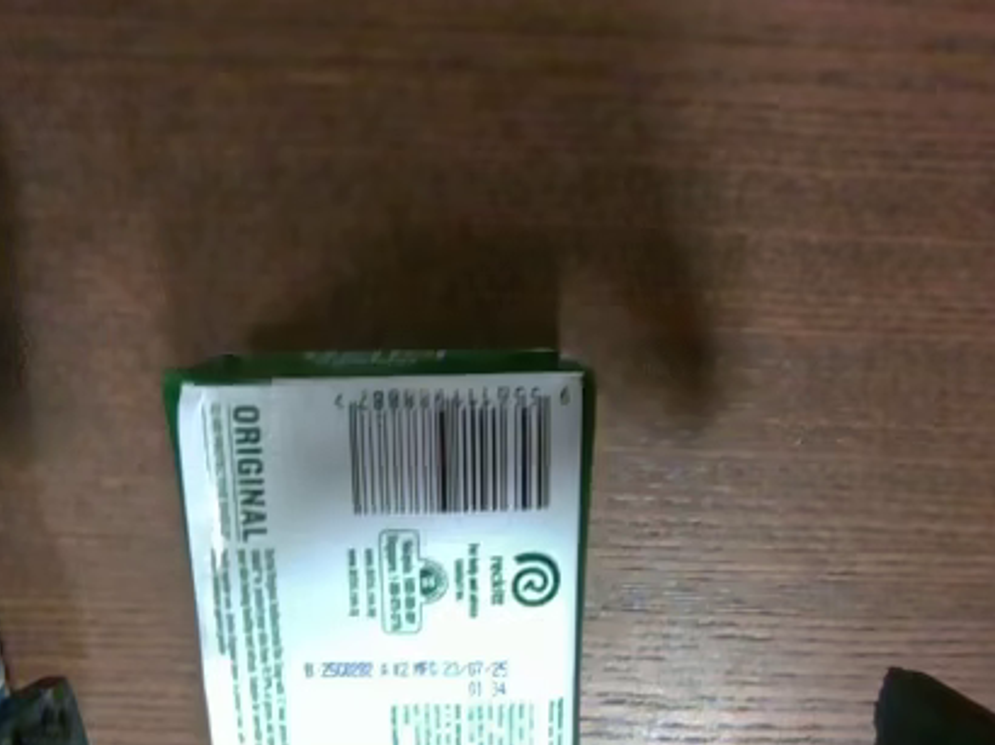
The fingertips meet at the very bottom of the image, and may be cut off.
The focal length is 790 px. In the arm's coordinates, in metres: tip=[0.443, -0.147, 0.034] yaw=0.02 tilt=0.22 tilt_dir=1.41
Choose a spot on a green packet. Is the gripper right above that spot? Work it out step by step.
Green packet: pixel (387, 464)
Going straight down, the gripper lands at: (454, 663)
Offset right in the image ≈ -0.008 m
Offset up in the image ≈ 0.028 m
Image right, in the arm's axes = (cos(yaw), sin(yaw)) = (cos(0.02), sin(0.02)) = (1.000, 0.020)
Image up, in the arm's axes = (-sin(yaw), cos(yaw)) = (-0.020, 1.000)
Move = offset right × image right + offset up × image up = -0.008 × (1.000, 0.020) + 0.028 × (-0.020, 1.000) = (-0.009, 0.028) m
New position = tip + move = (0.443, -0.147) + (-0.009, 0.028) = (0.434, -0.119) m
Distance to move = √((-0.009)² + 0.028²) = 0.029 m
Lined up (within 0.02 m)? 0.029 ≥ 0.02, so no
